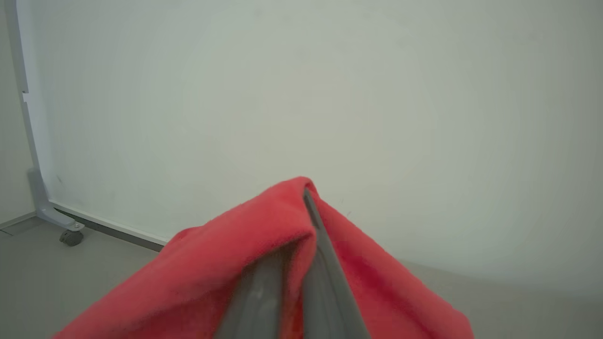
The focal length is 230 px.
depth to the spot at pixel (74, 55) (centimetres): 63.6
depth of the spot at pixel (323, 66) (centimetres): 51.9
foreground pick, the spot at pixel (422, 46) vs the spot at pixel (61, 313): spot at pixel (422, 46)
nearer of the spot at pixel (54, 176) and the spot at pixel (554, 181): spot at pixel (554, 181)
the spot at pixel (90, 259) depth (from camera) (centimetres): 72.5
